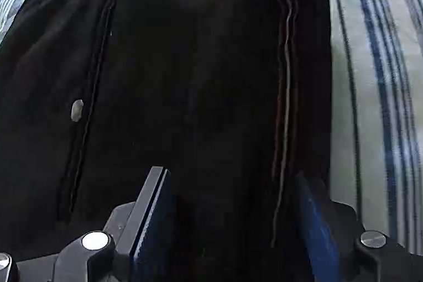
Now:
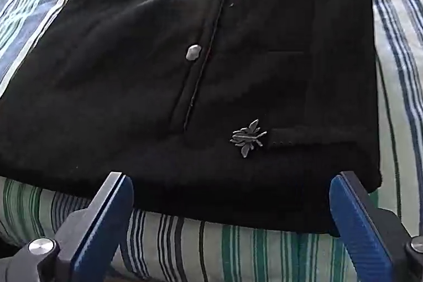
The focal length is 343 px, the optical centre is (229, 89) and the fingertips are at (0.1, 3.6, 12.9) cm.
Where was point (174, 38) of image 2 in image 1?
[71, 80]
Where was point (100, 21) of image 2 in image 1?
[20, 57]
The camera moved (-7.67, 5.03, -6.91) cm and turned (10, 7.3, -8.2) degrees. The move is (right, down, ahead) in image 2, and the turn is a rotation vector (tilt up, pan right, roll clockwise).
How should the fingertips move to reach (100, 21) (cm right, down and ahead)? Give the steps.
Match in image 1: (20, 57)
Lens distortion: too large to triangulate
Estimated depth ~ 29.4 cm
Right of the camera ~ -11.8 cm
Down from the camera ~ -6.2 cm
Offset = (right, down, depth) - fingertips = (-11.8, -6.2, 29.4) - (0.1, 3.6, 12.9) = (-11.9, -9.8, 16.5) cm
Is that point where the fingertips would close? no
